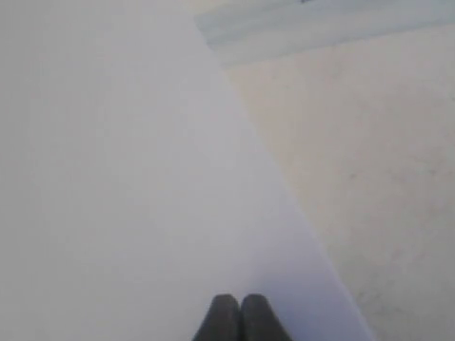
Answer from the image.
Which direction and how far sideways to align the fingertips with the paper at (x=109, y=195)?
That's 41 mm to the left.
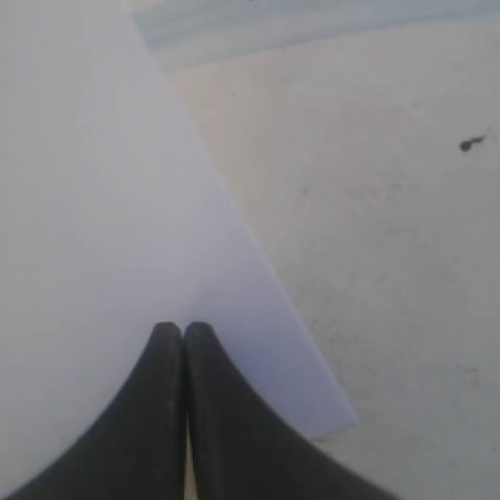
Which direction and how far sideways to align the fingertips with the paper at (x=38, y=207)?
That's 41 mm to the left.
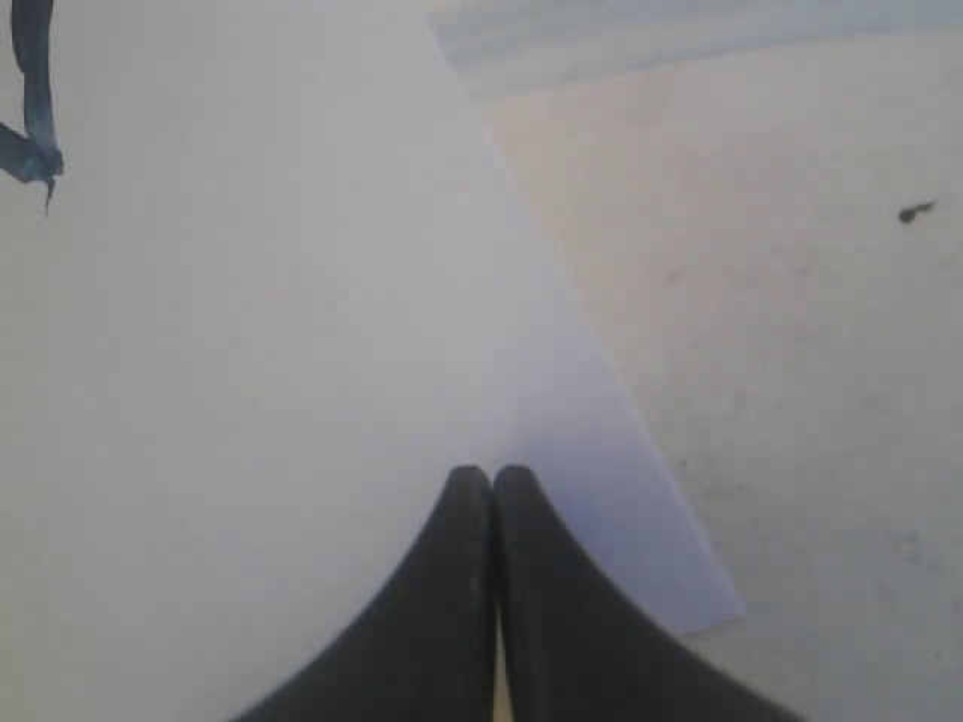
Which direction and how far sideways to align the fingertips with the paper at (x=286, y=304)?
That's 40 mm to the left.
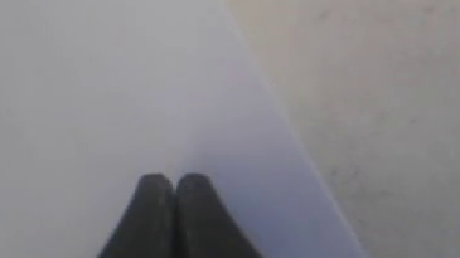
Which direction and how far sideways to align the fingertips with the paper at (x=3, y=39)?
That's 41 mm to the left.
